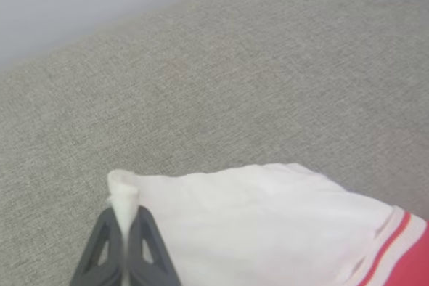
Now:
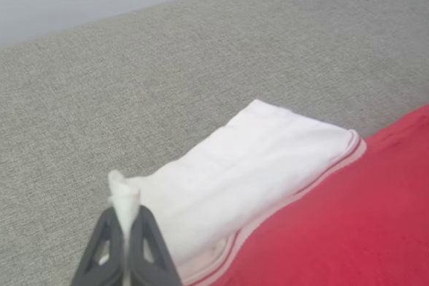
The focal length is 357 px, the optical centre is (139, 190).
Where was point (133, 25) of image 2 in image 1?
[161, 39]
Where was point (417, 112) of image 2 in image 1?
out of view
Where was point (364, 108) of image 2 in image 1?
out of view
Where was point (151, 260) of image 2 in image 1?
on the gripper
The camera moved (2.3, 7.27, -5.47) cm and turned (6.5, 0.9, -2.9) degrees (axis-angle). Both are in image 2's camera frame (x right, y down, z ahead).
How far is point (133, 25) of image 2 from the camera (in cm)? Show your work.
In image 1: (161, 39)
Lens distortion: small
Corrected for the turn = (161, 39) rotated by (-6.5, -0.9, 2.9) degrees = (161, 86)
Shift in y = 86 - 25 = 61 px
Pixels from centre = 86 - 190 = -104 px
Depth = (focal length × move down - pixels from centre × move ahead) / shift = (357 × 7.27 - (-104) × (-5.47)) / 61 = (2595.39 - 568.88) / 61 = 2026.51 / 61 = 33.2 cm
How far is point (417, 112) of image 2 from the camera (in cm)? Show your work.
In image 1: out of view, so can't triangulate
Depth by eye ≈ 26.0 cm
